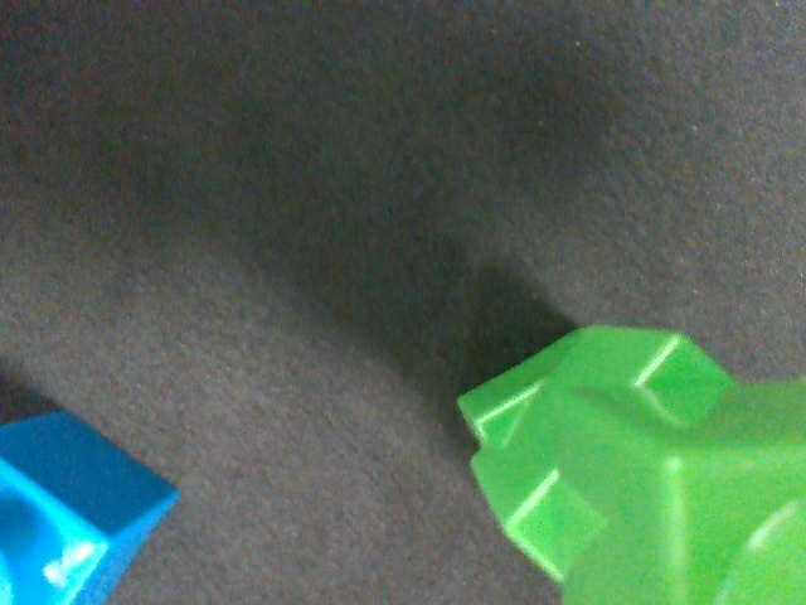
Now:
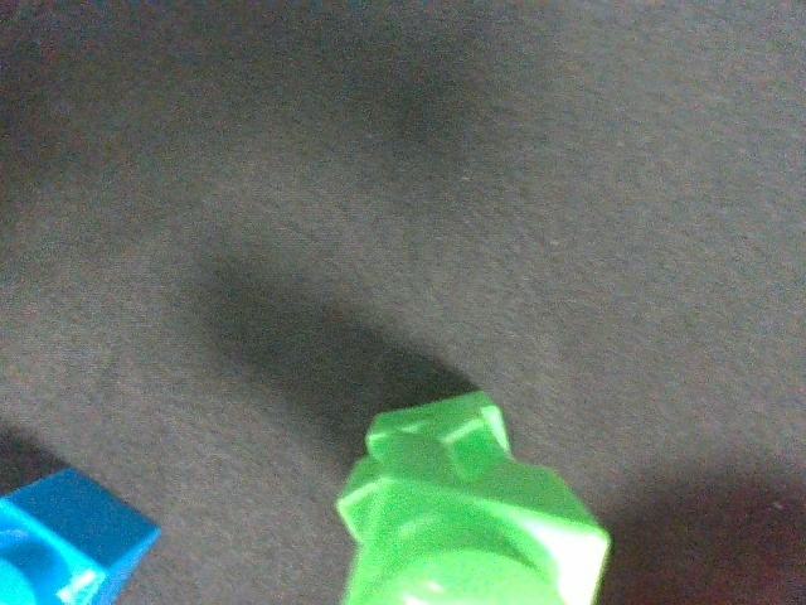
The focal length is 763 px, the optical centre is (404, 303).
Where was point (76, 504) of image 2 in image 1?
[70, 456]
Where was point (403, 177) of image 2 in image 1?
[500, 41]
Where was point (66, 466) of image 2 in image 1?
[57, 409]
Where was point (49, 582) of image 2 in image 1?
[33, 556]
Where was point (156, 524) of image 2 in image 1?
[173, 487]
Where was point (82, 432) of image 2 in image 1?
[79, 367]
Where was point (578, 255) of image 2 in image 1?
[728, 147]
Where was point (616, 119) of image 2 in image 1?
out of view
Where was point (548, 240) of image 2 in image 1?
[689, 126]
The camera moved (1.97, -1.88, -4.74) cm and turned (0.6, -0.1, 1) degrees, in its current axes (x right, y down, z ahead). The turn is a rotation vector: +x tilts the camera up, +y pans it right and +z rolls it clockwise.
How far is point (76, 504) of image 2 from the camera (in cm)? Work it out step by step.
Same point in image 1: (70, 456)
Lens distortion: small
Corrected for the turn = (70, 456) rotated by (-0.6, 0.1, -1) degrees = (74, 470)
Shift in y = 470 - 504 = -34 px
Pixels from centre = 470 - 303 = 167 px
Depth = (focal length * move down - pixels from centre * move ahead) / shift = (763 * (-1.88) - 167 * (-4.74)) / (-34) = (-1434.44 - (-791.58)) / (-34) = -642.86 / (-34) = 18.9 cm
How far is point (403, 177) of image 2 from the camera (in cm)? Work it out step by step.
Same point in image 1: (500, 41)
Lens distortion: small
Corrected for the turn = (500, 41) rotated by (-0.6, 0.1, -1) degrees = (497, 48)
Shift in y = 48 - 177 = -129 px
Pixels from centre = 48 - 303 = -255 px
Depth = (focal length * move down - pixels from centre * move ahead) / shift = (763 * (-1.88) - (-255) * (-4.74)) / (-129) = (-1434.44 - 1208.7) / (-129) = -2643.14 / (-129) = 20.5 cm
